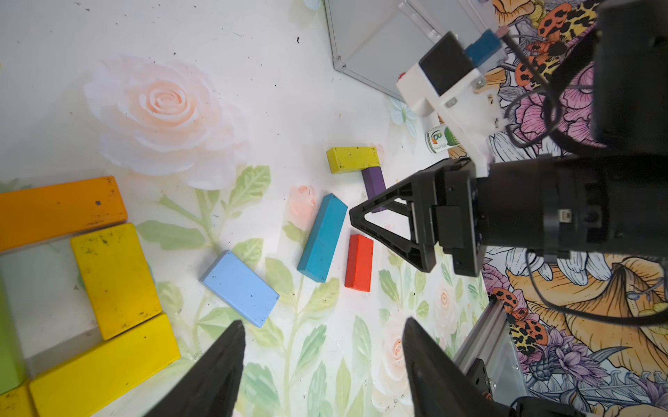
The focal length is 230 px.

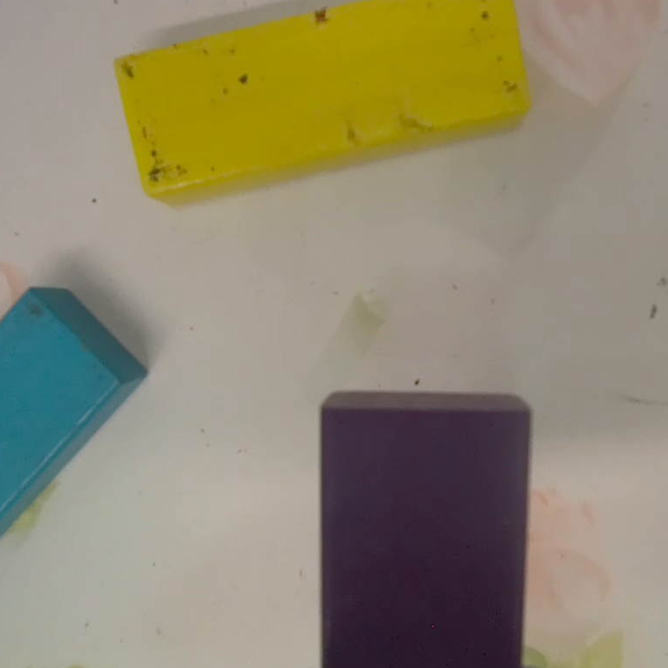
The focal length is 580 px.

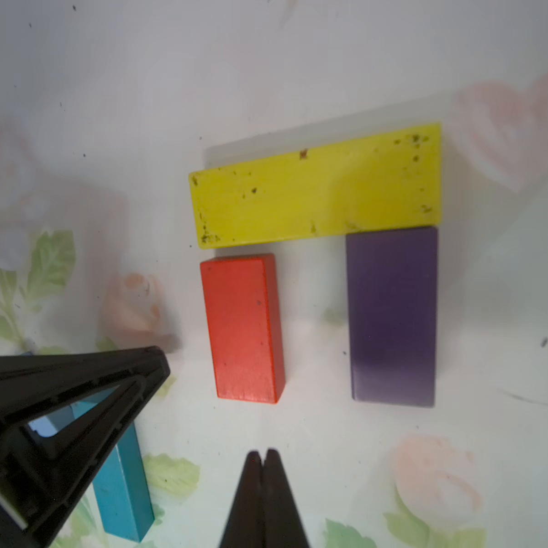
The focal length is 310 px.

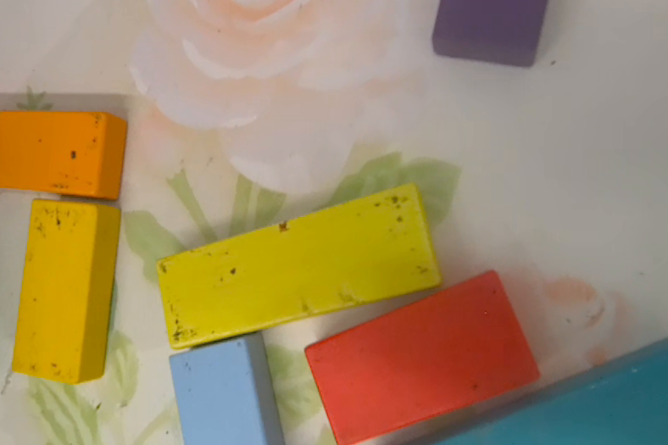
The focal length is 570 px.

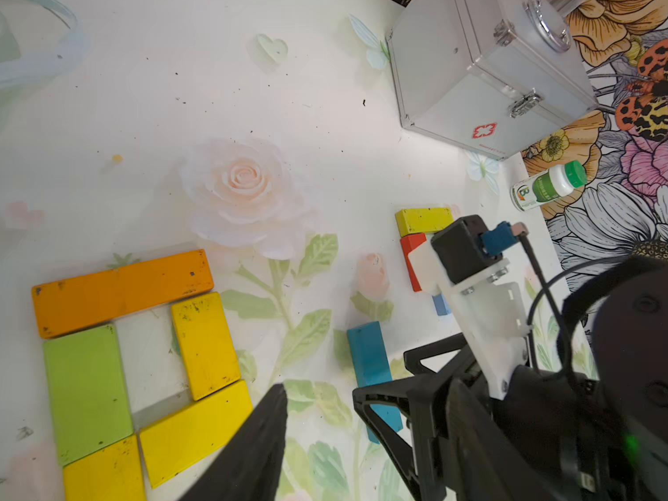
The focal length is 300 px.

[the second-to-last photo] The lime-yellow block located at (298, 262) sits 0.175 m from the camera.
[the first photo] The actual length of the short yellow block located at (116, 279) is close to 0.059 m.
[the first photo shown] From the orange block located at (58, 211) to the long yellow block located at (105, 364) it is 0.087 m.
